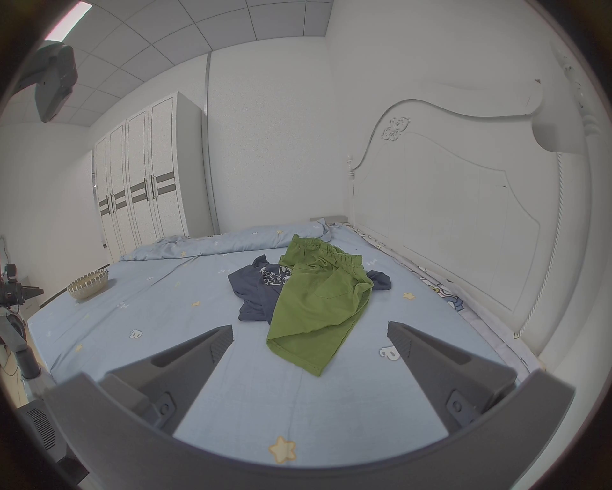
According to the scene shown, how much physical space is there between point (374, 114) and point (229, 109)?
5.712ft

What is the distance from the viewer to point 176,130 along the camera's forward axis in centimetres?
110.2

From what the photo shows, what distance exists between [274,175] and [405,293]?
1.760 meters

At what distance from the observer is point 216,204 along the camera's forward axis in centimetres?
182.8

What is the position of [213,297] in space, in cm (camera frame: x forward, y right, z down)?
(46.9, -28.9, 16.2)

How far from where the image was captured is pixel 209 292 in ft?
1.624

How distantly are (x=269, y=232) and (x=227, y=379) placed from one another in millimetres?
827

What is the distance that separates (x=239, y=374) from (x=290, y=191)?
1807 mm

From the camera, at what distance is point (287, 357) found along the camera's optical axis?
0.859 feet

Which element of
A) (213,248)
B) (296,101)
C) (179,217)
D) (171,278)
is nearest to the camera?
(171,278)

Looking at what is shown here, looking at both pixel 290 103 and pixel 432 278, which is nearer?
pixel 432 278

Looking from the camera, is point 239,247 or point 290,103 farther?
point 290,103

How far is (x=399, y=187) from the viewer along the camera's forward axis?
2.036 feet

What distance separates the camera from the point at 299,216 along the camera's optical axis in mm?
1911

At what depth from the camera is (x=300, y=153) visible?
5.590 ft

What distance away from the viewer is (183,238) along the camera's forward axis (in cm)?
122.8

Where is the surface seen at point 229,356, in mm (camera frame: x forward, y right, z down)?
(266, -146, 214)

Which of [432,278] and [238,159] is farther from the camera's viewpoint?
[238,159]

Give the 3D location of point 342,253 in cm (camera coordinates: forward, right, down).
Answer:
(47.0, 10.7, 2.1)

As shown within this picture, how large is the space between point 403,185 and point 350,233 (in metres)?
0.533

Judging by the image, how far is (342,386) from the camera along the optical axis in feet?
0.665

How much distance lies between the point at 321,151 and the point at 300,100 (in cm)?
66.7

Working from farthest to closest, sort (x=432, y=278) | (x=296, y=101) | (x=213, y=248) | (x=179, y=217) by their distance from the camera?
(x=296, y=101), (x=179, y=217), (x=213, y=248), (x=432, y=278)
